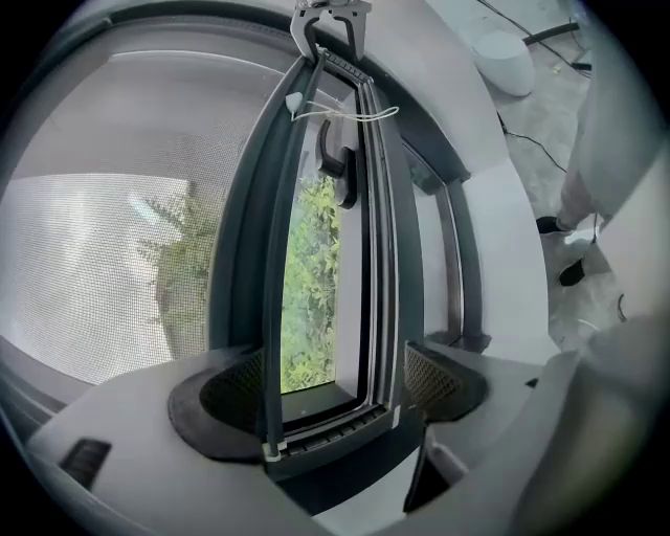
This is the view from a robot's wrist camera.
<question>Work out how far the bar at (x=367, y=261) is from the camera's viewpoint. (in cm)</question>
<answer>Approximately 18.8cm</answer>
<question>How far into the scene is the point at (x=268, y=196), counting from the camera in cm?</question>
<answer>Approximately 9.4cm</answer>
<question>Say how far the bar at (x=367, y=261) is from the point at (x=243, y=286). (in cm)</question>
<answer>Approximately 14.1cm</answer>
<question>Looking at this photo, what's the depth of the point at (x=458, y=191) in cm?</question>
<answer>Approximately 60.2cm</answer>
<question>Which one is more distant from the lens: the point at (x=406, y=144) or the point at (x=243, y=286)?</question>
<answer>The point at (x=406, y=144)</answer>
